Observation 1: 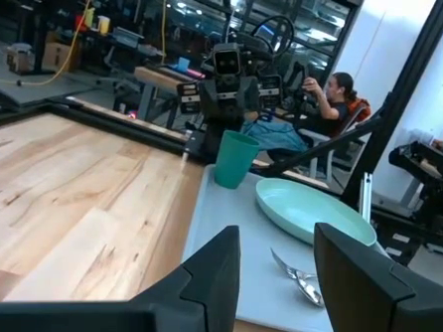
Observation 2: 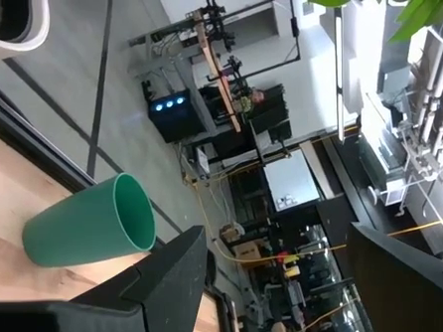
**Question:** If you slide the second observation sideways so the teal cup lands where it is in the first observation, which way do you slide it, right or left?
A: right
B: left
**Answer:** A: right

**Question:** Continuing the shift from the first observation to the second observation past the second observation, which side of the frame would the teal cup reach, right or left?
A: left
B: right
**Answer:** A: left

